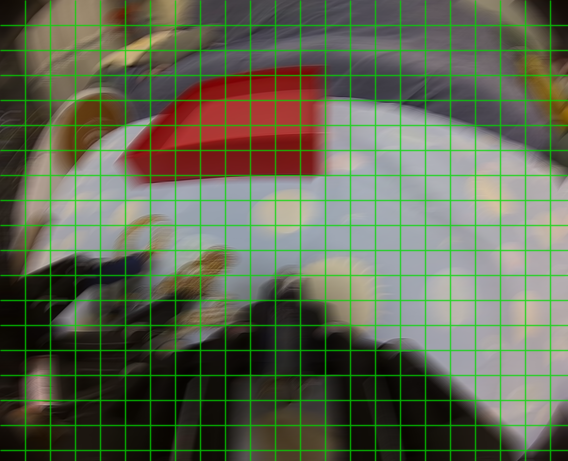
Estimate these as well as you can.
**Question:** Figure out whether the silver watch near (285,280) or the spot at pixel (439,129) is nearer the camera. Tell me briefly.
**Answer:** The silver watch near (285,280), I think.

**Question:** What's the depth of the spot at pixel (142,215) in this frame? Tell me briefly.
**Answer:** Somewhere near 21.6 cm.

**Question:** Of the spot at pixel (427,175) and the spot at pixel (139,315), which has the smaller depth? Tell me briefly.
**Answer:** The closer one is the spot at pixel (139,315).

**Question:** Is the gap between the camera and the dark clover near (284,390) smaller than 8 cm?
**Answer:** no

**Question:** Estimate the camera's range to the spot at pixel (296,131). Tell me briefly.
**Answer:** Approximately 25.9 cm.

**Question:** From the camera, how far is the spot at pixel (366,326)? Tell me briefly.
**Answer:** Somewhere near 12.9 cm.

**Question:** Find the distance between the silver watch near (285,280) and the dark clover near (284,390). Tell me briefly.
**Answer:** They're about 7.4 cm apart.

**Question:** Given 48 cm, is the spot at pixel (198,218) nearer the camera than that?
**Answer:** yes

